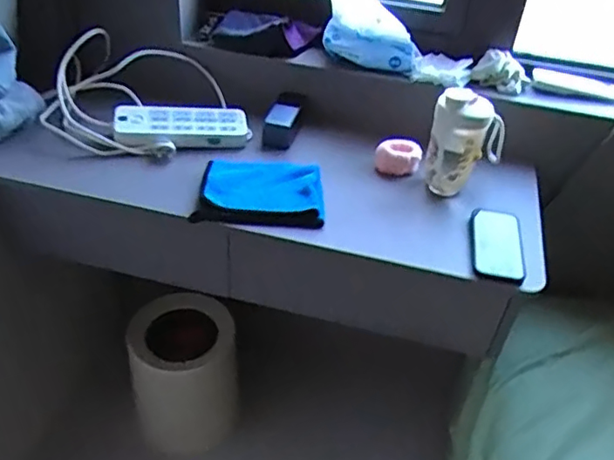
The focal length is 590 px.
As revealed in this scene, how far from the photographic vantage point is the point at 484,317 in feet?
2.94

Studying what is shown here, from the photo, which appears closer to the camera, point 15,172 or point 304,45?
point 15,172

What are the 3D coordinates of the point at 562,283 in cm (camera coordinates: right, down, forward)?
(48.1, 10.1, 112.2)

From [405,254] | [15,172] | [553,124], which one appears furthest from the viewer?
[553,124]

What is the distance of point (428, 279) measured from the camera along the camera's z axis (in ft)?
2.84

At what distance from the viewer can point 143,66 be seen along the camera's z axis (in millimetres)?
1029

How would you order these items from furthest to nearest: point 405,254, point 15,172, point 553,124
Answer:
point 553,124 → point 15,172 → point 405,254

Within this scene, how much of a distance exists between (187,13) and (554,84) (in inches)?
28.17

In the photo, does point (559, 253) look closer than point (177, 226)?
No

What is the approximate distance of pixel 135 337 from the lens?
4.209 ft

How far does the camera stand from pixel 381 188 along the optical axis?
1008 mm

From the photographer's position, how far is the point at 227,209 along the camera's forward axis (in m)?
0.89

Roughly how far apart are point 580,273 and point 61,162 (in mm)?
939

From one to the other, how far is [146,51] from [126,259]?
356 mm

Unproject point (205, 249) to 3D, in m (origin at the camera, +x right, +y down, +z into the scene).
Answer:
(-0.162, 0.031, 0.947)

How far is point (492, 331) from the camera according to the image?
91.4 cm

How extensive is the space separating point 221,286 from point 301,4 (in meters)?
0.52

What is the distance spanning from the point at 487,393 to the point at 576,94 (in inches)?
21.78

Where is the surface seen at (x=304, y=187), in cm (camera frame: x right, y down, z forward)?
(-0.4, -6.7, 94.2)

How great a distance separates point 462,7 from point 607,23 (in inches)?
11.32

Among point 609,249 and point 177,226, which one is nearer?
point 177,226

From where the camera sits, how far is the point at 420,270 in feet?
2.79

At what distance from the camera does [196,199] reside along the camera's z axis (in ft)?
3.05
